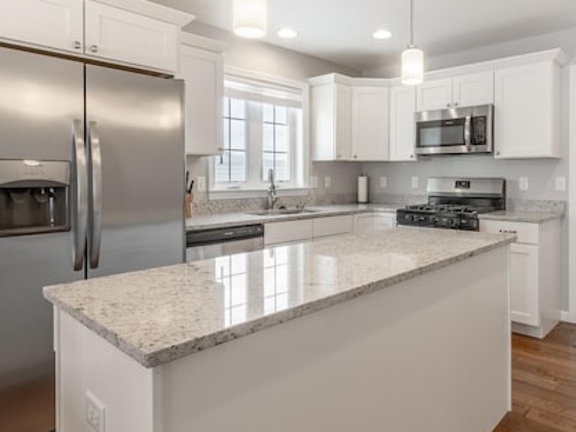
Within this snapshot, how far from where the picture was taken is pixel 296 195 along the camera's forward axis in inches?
173

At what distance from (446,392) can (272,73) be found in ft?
10.6

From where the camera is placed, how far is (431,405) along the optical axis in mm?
1632

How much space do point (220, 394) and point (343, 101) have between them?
12.2ft

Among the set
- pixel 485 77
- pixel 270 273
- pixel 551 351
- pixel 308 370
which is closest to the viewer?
pixel 308 370

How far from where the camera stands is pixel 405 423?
4.98ft

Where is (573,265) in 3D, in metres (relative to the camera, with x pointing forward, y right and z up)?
(3.42, 2.36, -0.41)

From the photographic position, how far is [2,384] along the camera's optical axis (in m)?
2.12

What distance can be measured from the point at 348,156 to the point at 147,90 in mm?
2397

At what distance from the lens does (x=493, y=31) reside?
347 cm

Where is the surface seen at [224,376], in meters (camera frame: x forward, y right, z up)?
(1.03, -0.13, -0.35)

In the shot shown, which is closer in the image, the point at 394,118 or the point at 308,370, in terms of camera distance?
the point at 308,370

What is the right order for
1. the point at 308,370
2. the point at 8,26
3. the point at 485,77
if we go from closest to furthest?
the point at 308,370
the point at 8,26
the point at 485,77

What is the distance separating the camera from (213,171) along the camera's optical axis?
147 inches

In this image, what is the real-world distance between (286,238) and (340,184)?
1.58 metres

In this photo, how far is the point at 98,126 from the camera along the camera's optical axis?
2.28 m

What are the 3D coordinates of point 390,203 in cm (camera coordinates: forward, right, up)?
(475, 112, 14)

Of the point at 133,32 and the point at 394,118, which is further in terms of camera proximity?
the point at 394,118

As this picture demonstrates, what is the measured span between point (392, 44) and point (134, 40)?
7.89ft

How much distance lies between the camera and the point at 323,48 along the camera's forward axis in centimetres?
420

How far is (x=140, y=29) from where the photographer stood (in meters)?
2.57

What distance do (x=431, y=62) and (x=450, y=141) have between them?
101 cm
